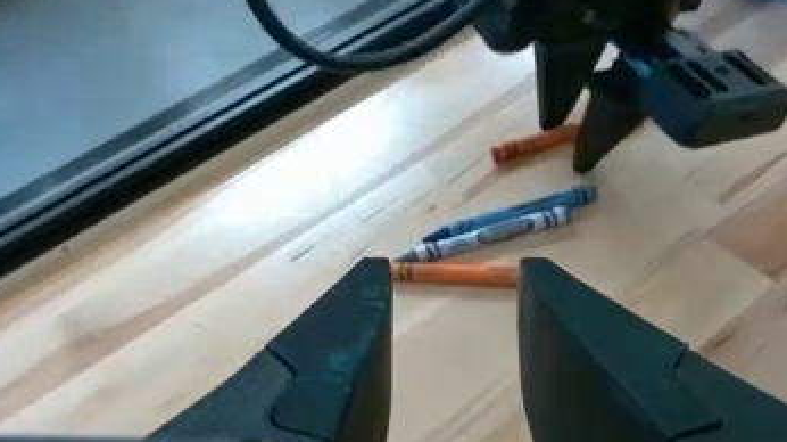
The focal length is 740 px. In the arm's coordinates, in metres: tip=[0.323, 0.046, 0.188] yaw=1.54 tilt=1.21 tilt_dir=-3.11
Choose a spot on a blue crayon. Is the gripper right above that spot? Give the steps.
Blue crayon: at (578, 197)
Going straight down, the gripper lands: below the picture
Error right in the picture ≈ 0.056 m
Error up in the picture ≈ 0.203 m
Picture right, in the arm's axes = (cos(yaw), sin(yaw)) = (cos(1.54), sin(1.54)) = (0.031, 1.000)
Picture up, in the arm's axes = (-sin(yaw), cos(yaw)) = (-1.000, 0.031)
Move = error right × picture right + error up × picture up = 0.056 × (0.031, 1.000) + 0.203 × (-1.000, 0.031) = (-0.201, 0.062) m
Target = tip + move = (0.323, 0.046) + (-0.201, 0.062) = (0.122, 0.108) m
Distance to move = √((-0.201)² + 0.062²) = 0.210 m
Lined up (within 0.02 m)? 0.210 ≥ 0.02, so no
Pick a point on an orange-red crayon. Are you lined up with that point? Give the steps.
Orange-red crayon: at (512, 151)
Going straight down, the gripper lands: below the picture
Error right in the picture ≈ 0.026 m
Error up in the picture ≈ 0.245 m
Picture right, in the arm's axes = (cos(yaw), sin(yaw)) = (cos(1.54), sin(1.54)) = (0.031, 1.000)
Picture up, in the arm's axes = (-sin(yaw), cos(yaw)) = (-1.000, 0.031)
Move = error right × picture right + error up × picture up = 0.026 × (0.031, 1.000) + 0.245 × (-1.000, 0.031) = (-0.244, 0.034) m
Target = tip + move = (0.323, 0.046) + (-0.244, 0.034) = (0.079, 0.080) m
Distance to move = √((-0.244)² + 0.034²) = 0.246 m
Lined up (within 0.02 m)? 0.246 ≥ 0.02, so no
